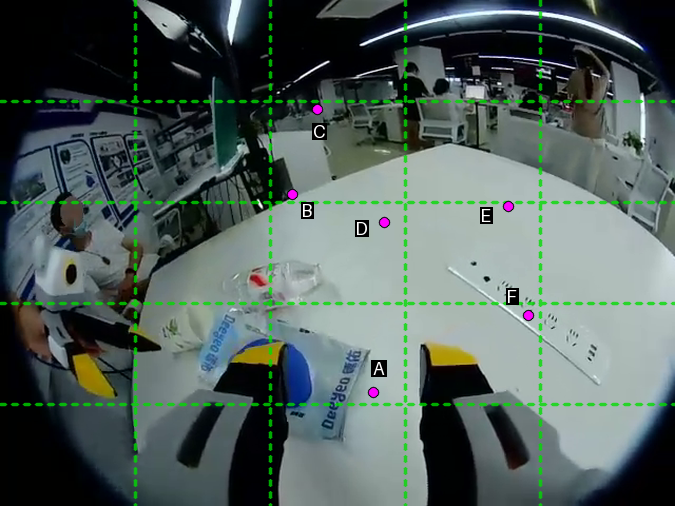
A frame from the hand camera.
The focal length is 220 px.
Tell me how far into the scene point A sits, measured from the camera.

7.2 inches

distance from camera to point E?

15.2 inches

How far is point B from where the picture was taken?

79.3 inches

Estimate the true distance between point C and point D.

195.5 inches

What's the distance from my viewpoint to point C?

168.2 inches

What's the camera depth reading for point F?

7.8 inches

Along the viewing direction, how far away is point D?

16.4 inches

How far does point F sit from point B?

80.7 inches

